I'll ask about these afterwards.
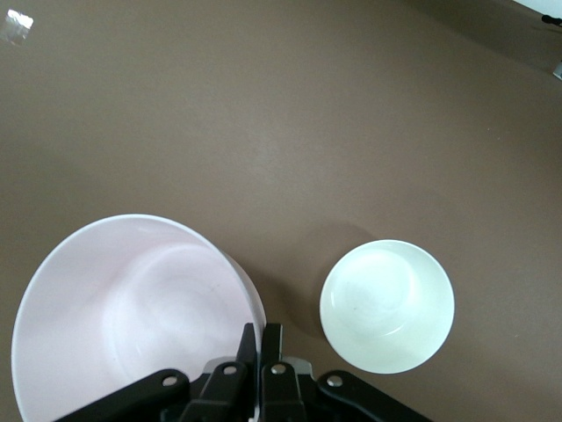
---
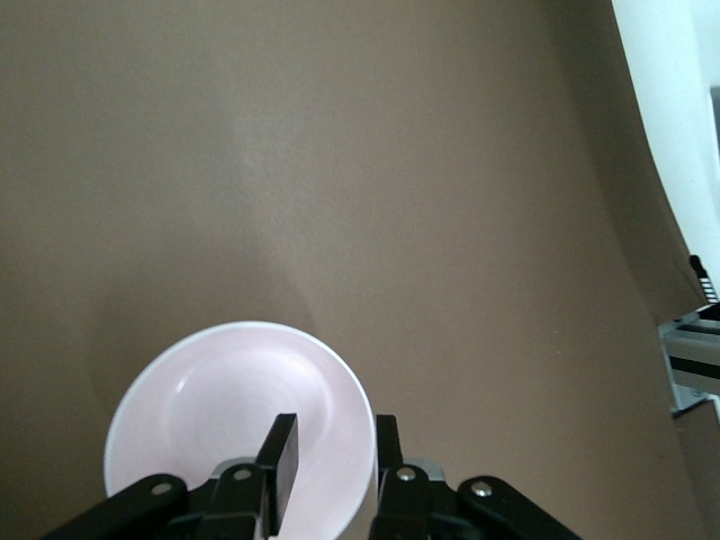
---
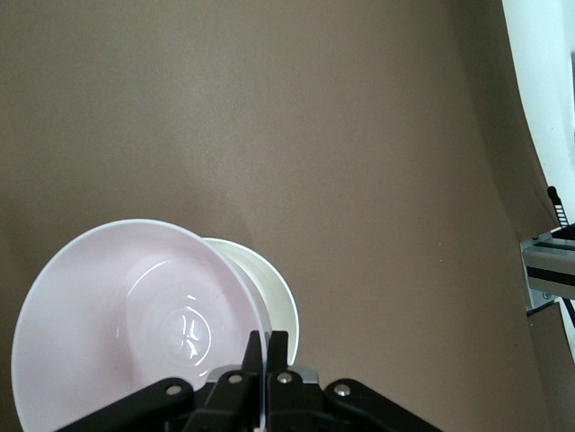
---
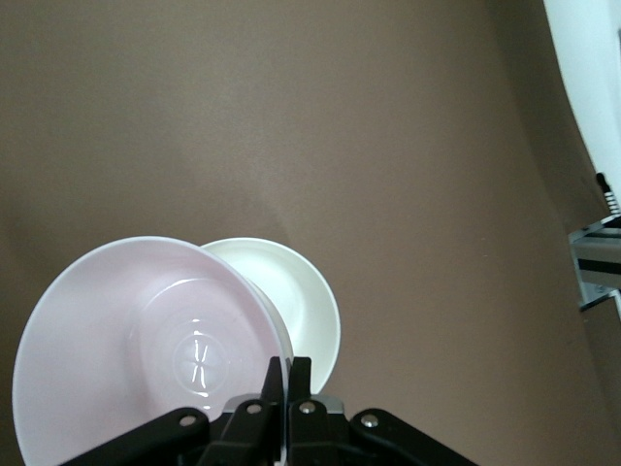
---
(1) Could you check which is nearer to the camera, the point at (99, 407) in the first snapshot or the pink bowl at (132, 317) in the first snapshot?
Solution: point at (99, 407) in the first snapshot
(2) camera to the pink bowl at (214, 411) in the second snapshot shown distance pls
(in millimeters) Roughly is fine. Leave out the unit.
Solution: 231
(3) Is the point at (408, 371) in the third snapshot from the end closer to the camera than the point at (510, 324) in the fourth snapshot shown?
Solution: yes
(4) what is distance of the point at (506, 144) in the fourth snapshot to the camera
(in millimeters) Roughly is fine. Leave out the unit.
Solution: 311
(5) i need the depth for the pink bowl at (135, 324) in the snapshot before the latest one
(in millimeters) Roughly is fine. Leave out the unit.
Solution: 184
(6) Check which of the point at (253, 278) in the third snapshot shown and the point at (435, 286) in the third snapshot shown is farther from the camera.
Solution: point at (435, 286) in the third snapshot shown
